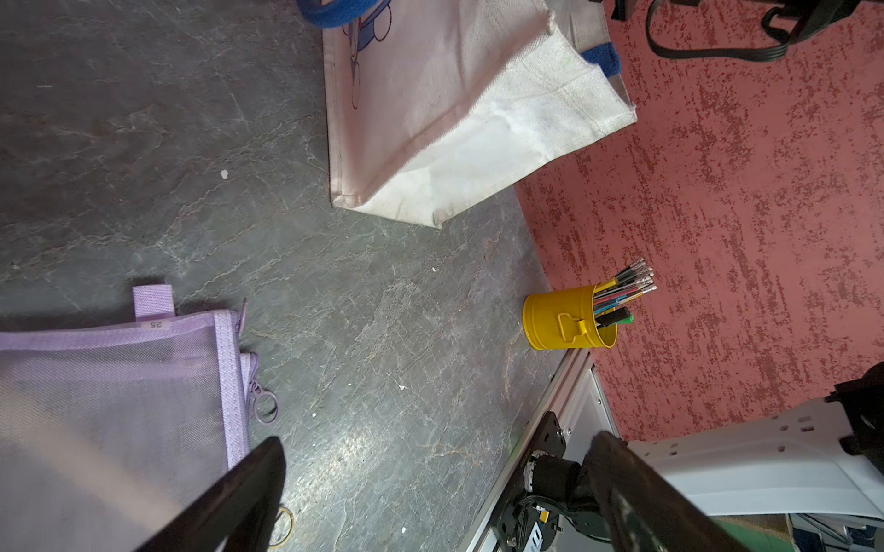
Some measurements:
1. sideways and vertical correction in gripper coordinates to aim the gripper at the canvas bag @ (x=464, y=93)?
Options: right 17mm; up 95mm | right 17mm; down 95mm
right 17mm; up 95mm
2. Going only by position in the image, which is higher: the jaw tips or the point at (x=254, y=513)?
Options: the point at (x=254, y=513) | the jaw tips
the jaw tips
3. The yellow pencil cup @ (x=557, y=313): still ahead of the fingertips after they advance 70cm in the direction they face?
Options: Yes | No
No
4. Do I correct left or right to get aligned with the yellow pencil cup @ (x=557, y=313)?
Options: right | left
right
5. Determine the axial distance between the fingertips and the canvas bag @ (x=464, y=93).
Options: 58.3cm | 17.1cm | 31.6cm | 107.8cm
17.1cm
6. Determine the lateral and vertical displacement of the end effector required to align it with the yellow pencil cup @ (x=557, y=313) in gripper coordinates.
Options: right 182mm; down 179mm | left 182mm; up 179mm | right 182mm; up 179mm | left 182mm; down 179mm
right 182mm; down 179mm
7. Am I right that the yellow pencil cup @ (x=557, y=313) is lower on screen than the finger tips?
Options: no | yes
no
